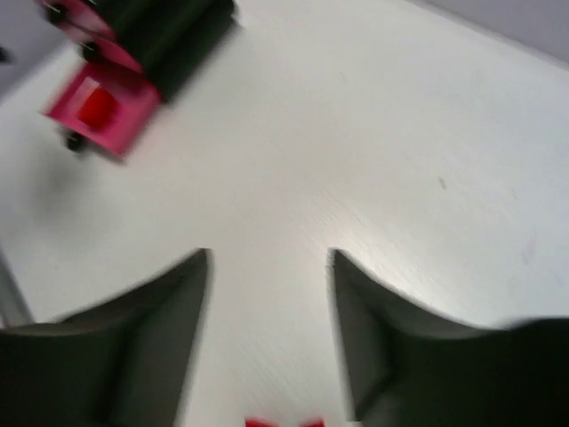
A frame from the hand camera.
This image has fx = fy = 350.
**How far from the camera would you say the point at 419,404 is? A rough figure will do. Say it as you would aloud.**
six centimetres

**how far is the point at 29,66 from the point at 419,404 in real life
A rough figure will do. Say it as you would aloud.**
eighty-four centimetres

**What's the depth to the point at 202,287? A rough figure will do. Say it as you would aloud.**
fourteen centimetres

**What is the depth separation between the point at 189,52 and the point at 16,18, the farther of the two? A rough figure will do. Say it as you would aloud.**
ten centimetres

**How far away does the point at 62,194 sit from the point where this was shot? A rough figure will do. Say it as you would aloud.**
fifty-one centimetres

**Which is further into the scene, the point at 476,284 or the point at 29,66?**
the point at 29,66

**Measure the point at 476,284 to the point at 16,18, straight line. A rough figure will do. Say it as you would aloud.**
eighty-six centimetres

